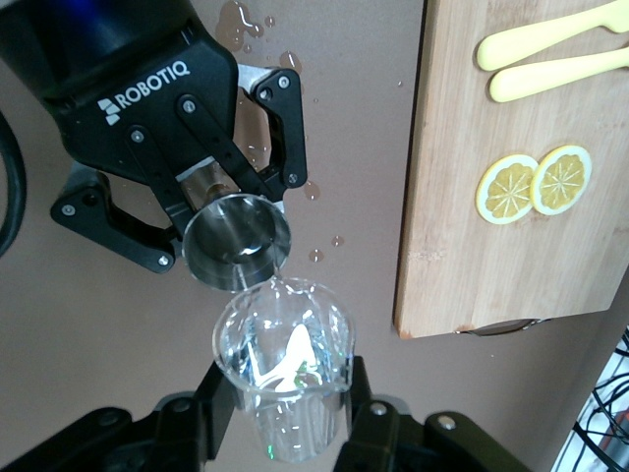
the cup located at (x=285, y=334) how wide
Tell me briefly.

Roughly 1.9 in.

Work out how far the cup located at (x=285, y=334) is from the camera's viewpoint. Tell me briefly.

It's 5.6 in away.

